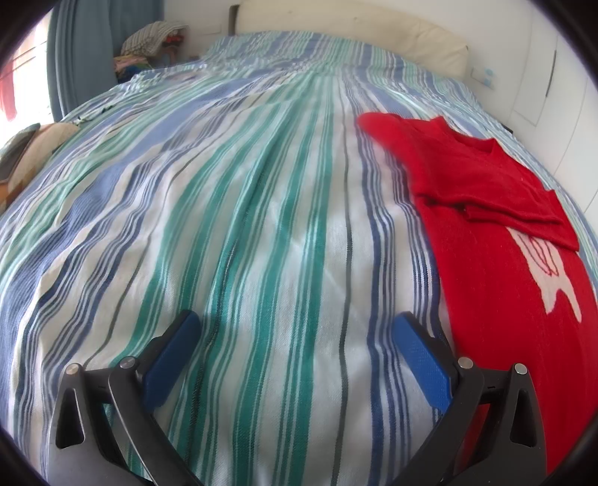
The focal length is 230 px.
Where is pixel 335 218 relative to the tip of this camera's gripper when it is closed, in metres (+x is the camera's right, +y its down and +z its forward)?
(0.024, -0.052, 0.002)

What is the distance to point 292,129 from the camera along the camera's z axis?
0.206 m

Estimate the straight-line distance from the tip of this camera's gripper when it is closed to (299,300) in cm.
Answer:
3.5

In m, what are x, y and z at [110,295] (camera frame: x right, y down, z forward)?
(-0.093, 0.024, 0.087)

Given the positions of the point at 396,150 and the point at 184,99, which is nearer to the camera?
the point at 396,150

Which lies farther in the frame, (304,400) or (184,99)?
(184,99)

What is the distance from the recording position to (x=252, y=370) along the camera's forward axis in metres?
0.077

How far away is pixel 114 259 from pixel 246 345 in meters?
0.090

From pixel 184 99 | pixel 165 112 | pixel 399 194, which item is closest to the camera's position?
pixel 399 194

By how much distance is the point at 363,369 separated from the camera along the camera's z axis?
0.079m

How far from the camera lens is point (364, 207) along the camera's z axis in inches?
5.60

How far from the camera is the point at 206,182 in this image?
143 mm

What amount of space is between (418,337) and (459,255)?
78mm

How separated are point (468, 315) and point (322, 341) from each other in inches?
3.22

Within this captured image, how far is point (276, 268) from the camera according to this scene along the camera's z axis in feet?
0.349

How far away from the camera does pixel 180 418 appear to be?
0.197 feet

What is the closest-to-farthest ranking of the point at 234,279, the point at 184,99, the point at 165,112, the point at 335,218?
the point at 234,279
the point at 335,218
the point at 165,112
the point at 184,99

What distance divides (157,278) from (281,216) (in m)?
0.075

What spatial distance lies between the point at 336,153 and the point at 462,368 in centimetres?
17.6

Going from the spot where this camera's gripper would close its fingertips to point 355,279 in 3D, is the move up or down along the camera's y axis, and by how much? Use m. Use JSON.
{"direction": "up", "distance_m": 0.020}

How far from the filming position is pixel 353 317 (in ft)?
0.309

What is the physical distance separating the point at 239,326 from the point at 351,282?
0.180 ft

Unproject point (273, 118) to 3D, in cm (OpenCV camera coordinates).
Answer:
(-2.4, -14.0, 22.2)

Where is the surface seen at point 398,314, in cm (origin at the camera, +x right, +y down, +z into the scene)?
(4.7, 3.0, 9.3)

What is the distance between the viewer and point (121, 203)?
12.9 cm

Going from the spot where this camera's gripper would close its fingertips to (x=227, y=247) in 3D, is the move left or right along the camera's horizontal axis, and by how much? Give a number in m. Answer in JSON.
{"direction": "left", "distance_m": 0.034}
